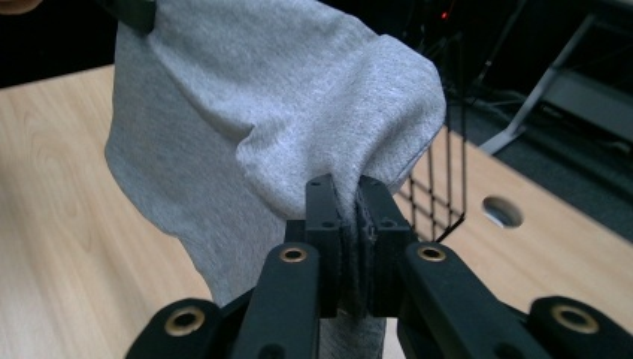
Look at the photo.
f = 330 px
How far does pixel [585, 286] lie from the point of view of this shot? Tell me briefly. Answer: Roughly 34.1 cm.
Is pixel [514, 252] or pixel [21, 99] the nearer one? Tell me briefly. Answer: Should be pixel [514, 252].
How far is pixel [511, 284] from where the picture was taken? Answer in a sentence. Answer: Its depth is about 33.1 cm.
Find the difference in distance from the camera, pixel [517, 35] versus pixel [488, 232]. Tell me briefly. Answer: 133.5 cm farther.
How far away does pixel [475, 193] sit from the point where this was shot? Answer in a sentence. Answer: That's 41.6 cm.
